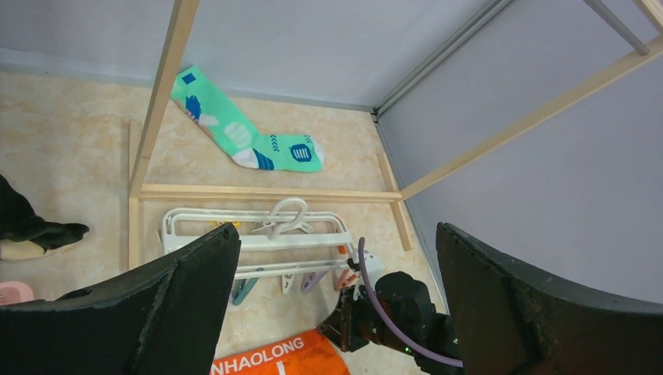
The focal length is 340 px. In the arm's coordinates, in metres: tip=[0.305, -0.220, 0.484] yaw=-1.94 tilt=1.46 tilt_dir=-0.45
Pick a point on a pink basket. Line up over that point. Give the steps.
Pink basket: at (21, 293)
Spot straight below the gripper: (164, 347)
Gap right in the image ~ -0.167 m
Gap up in the image ~ 0.034 m
Image right, in the arm's axes = (cos(yaw), sin(yaw)) = (cos(-1.94), sin(-1.94)) = (-0.361, -0.933)
Image up, in the arm's axes = (-sin(yaw), cos(yaw)) = (0.933, -0.361)
Move = gap right * image right + gap up * image up = -0.167 * (-0.361, -0.933) + 0.034 * (0.933, -0.361) = (0.092, 0.144) m
New position = tip + move = (0.305, -0.220) + (0.092, 0.144) = (0.397, -0.076) m
Distance to move = sqrt(0.092**2 + 0.144**2) = 0.171 m
Lined up already (within 0.02 m)? 0.171 >= 0.02, so no
